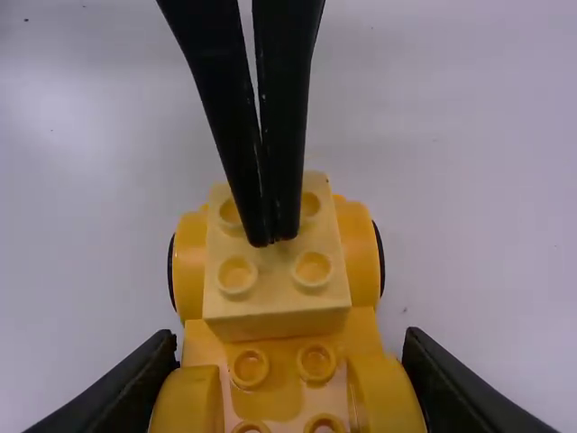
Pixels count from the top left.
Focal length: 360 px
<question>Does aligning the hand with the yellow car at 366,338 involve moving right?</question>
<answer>Yes.</answer>
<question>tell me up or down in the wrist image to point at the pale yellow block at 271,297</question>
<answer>Go up to aim at the pale yellow block at 271,297.</answer>
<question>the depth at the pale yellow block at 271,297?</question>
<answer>7 cm, roughly.</answer>
